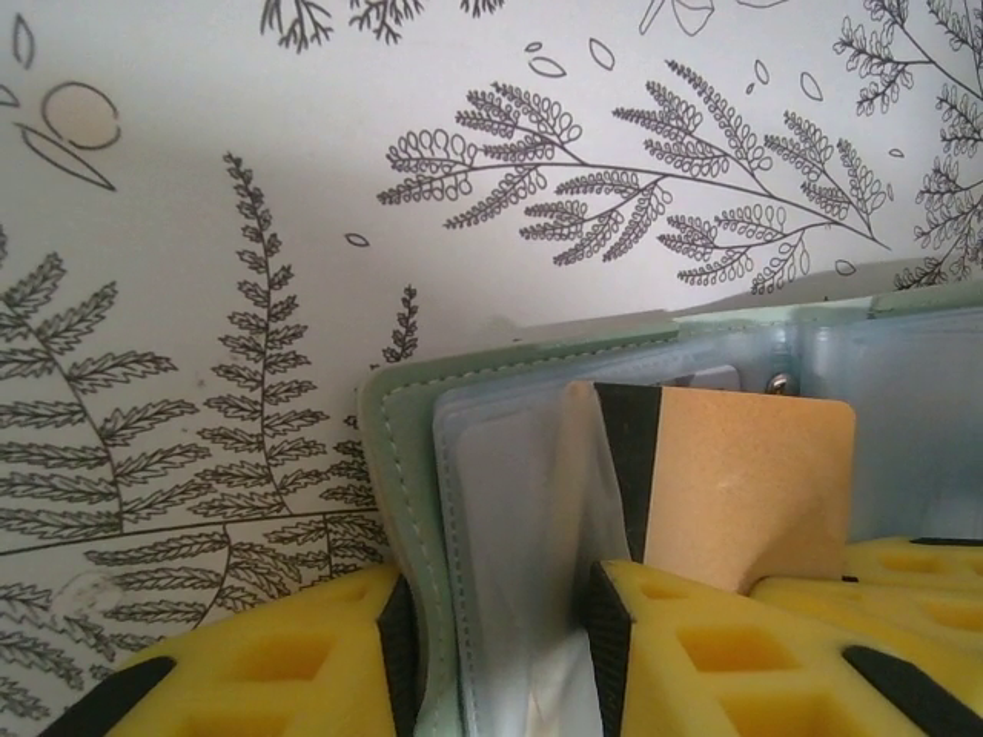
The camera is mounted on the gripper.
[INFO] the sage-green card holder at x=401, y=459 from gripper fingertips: 1.1 inches
